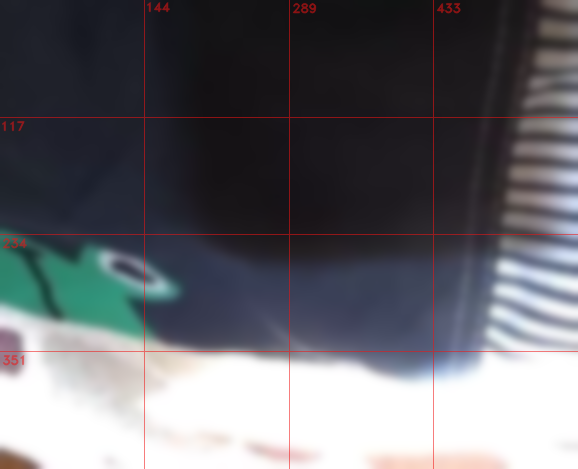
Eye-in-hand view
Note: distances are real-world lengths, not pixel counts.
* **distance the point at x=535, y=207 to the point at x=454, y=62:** 4.0 cm.
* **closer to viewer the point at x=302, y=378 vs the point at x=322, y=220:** The point at x=322, y=220.
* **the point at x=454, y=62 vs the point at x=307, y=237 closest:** The point at x=454, y=62.
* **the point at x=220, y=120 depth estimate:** 11.2 cm.
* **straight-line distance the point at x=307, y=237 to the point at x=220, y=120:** 3.3 cm.
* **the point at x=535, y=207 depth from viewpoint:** 11.3 cm.
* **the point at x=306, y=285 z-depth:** 13.5 cm.
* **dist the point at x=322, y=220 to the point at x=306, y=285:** 2.1 cm.
